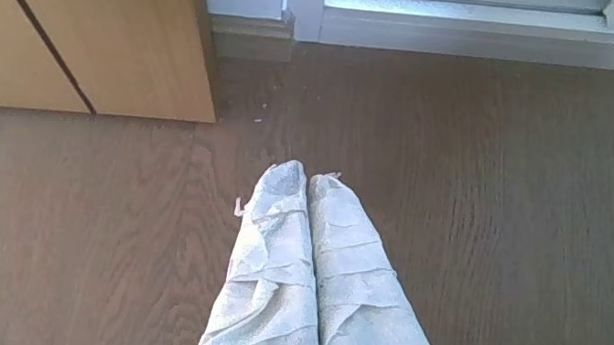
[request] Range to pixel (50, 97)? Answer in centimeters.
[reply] The camera is 72.4 cm from pixel (50, 97).
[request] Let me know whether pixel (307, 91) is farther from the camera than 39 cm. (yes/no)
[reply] yes
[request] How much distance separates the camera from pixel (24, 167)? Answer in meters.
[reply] That's 0.757 m.
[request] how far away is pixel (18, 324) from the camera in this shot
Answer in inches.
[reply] The depth is 27.2 in.
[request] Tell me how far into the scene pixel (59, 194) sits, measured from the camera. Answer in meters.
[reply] Its depth is about 0.751 m.
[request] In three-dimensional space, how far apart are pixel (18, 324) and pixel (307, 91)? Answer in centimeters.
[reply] 48.3 cm or so.
